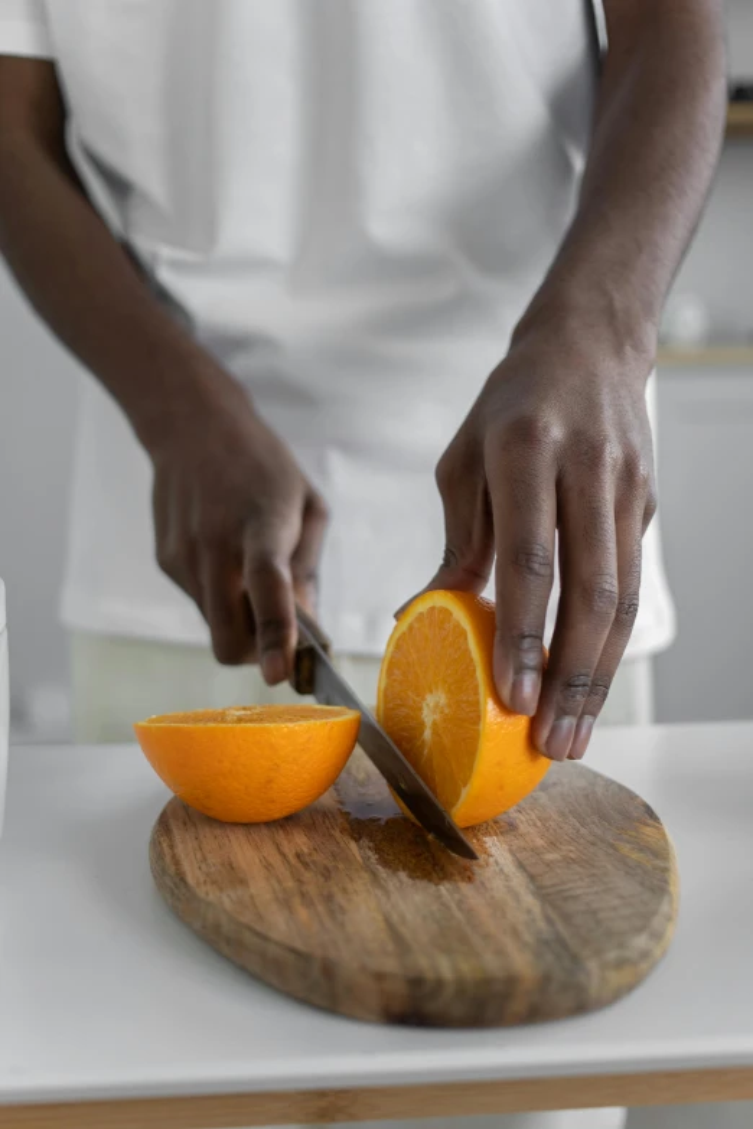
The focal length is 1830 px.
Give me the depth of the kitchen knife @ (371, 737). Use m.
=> 0.667 m
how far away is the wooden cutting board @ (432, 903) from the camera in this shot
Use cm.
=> 56.9 cm
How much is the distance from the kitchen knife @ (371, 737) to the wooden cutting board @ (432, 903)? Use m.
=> 0.109 m
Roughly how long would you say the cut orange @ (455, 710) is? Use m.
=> 0.080 m
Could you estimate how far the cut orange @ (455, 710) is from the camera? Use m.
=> 0.625 m
